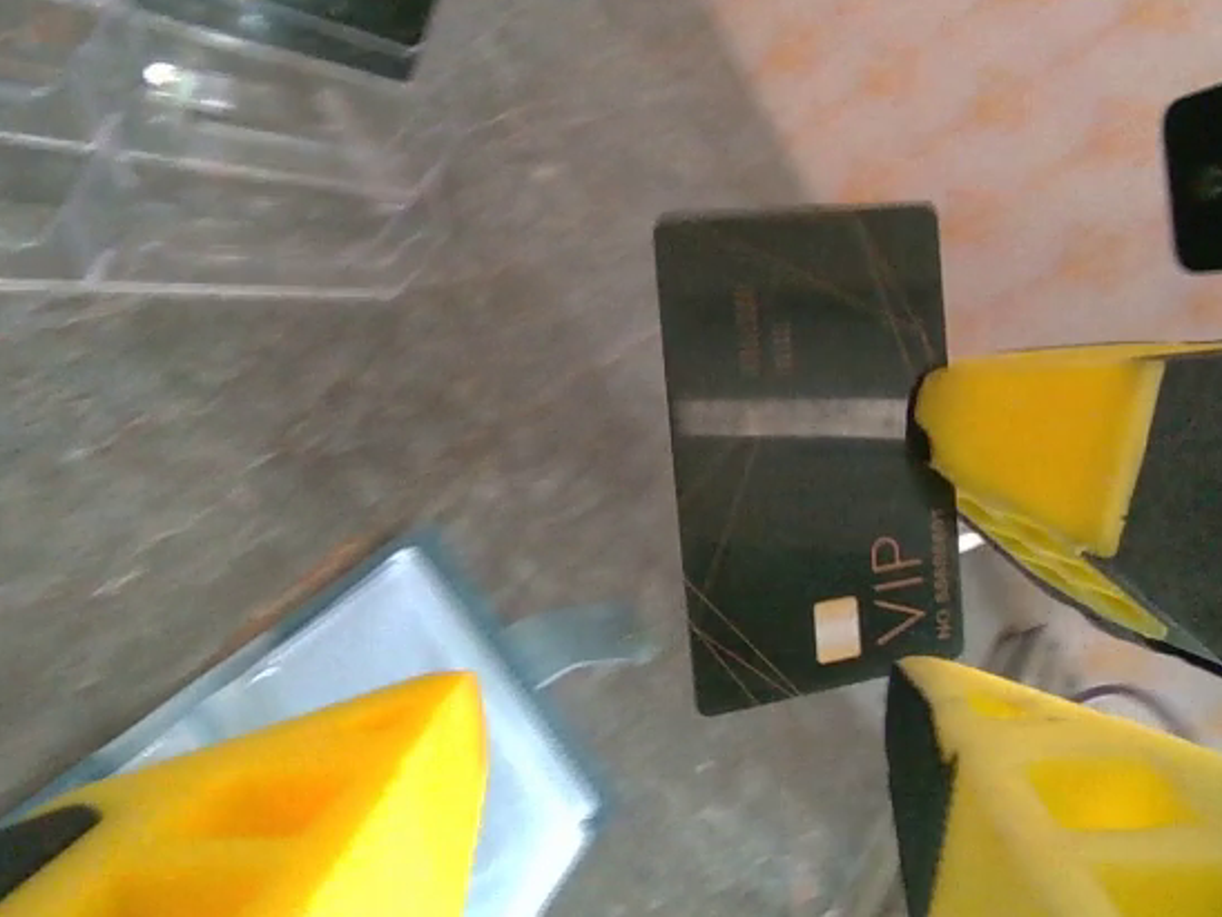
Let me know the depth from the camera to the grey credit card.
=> 15.0 centimeters
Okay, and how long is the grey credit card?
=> 8.3 centimeters
